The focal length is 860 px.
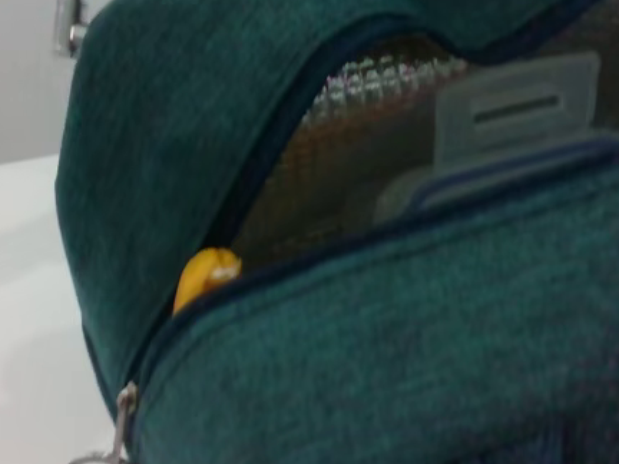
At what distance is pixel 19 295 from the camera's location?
0.48 meters

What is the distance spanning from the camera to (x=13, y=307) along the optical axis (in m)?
0.47

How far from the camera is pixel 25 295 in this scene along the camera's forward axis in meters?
0.48

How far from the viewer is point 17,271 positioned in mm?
502

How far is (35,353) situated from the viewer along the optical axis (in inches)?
17.23

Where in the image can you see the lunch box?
[512, 125]

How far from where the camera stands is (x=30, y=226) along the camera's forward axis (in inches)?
21.42
